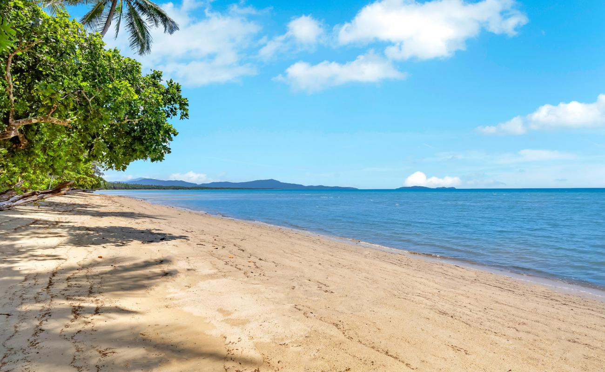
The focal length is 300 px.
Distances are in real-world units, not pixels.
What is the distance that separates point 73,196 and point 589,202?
359 ft

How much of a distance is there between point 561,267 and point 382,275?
31.3 ft

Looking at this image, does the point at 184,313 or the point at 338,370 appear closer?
the point at 338,370

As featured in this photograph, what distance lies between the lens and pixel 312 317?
5203 mm

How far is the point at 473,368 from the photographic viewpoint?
4.00 m

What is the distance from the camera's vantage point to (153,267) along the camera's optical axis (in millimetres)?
7777

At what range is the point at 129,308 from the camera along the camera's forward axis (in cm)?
514

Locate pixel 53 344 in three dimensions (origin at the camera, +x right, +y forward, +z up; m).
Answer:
(-3.11, 3.80, -1.98)

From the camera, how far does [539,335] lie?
5.43 metres

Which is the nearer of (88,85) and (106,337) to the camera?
(106,337)

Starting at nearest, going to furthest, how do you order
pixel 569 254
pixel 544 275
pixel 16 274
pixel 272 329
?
1. pixel 272 329
2. pixel 16 274
3. pixel 544 275
4. pixel 569 254

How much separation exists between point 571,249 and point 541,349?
16.5 m

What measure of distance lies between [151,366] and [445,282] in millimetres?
8323

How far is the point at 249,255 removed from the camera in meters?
10.3

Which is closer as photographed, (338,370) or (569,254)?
(338,370)

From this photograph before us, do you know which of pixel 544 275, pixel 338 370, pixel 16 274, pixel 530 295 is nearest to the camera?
pixel 338 370

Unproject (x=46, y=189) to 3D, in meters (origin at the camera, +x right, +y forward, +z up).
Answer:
(-21.90, 26.06, -0.26)

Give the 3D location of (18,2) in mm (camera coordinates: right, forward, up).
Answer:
(-6542, 7008, 4238)

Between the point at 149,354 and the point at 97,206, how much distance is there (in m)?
31.0

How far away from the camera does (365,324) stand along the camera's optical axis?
507 centimetres

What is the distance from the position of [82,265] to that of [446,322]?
326 inches

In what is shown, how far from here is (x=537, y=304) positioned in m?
7.66

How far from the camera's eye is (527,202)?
7762 cm
